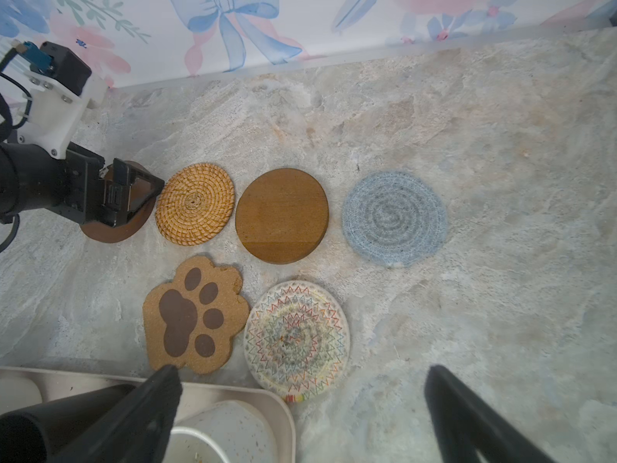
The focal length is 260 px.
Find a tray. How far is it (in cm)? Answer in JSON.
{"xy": [213, 389], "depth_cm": 25.9}
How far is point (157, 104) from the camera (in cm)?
40.3
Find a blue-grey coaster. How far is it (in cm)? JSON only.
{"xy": [394, 218], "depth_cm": 27.6}
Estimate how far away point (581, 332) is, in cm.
22.3
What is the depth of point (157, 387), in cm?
8.2
